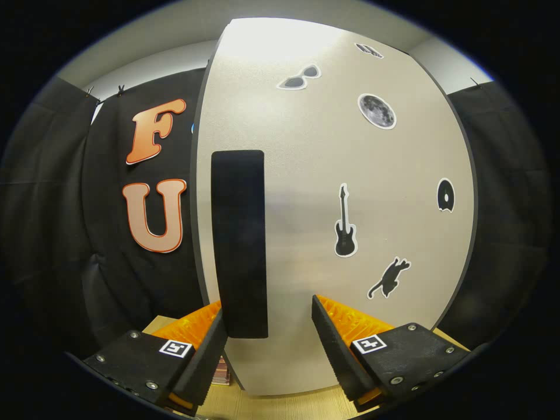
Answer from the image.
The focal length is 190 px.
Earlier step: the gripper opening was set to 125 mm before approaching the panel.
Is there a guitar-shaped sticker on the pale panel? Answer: Yes, there is a dark guitar sticker on the panel.
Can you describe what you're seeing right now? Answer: I see a pale panel with a long black vertical strip and several black-and-grey stickers, flanked by dark curtains with the letters F and U on the left, and my two gripper fingers in front.
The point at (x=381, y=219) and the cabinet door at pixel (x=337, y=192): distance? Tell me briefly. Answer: About 5.1 centimetres apart.
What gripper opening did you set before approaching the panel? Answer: 125 mm
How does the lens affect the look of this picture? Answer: It is a fisheye view, with curved edges and black corners.
